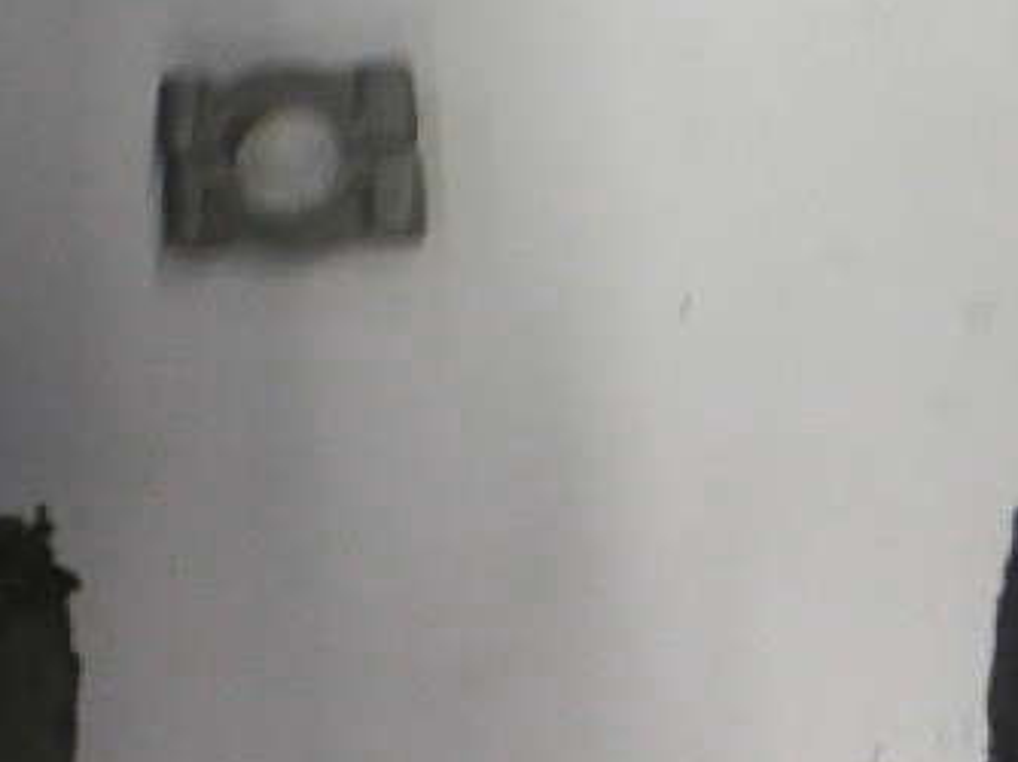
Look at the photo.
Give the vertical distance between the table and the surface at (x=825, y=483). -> approx. 0 mm
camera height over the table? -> approx. 288 mm
